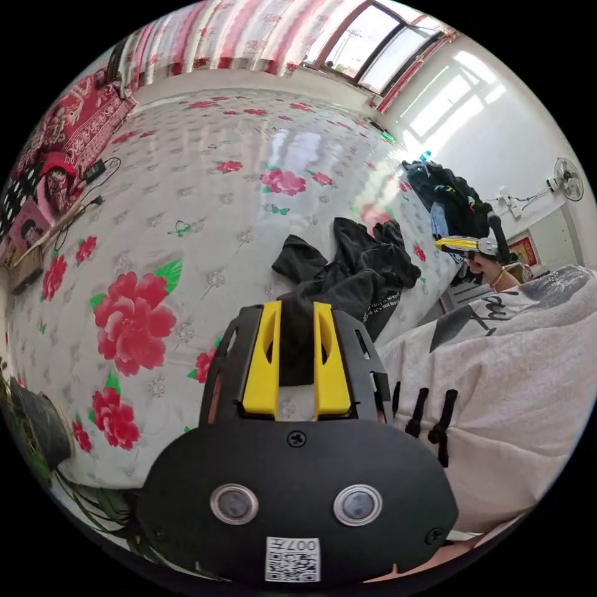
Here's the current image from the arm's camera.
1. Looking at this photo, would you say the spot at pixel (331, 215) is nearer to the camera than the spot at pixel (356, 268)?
No
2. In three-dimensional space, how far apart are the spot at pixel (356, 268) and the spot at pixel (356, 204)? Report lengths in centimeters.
31.5 cm
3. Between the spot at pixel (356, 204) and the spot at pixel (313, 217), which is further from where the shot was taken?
The spot at pixel (356, 204)
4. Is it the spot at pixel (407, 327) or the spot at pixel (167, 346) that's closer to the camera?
The spot at pixel (167, 346)
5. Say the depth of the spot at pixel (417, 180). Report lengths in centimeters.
90.2 cm
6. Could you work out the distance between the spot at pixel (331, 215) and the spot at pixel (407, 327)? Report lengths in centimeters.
41.8 cm
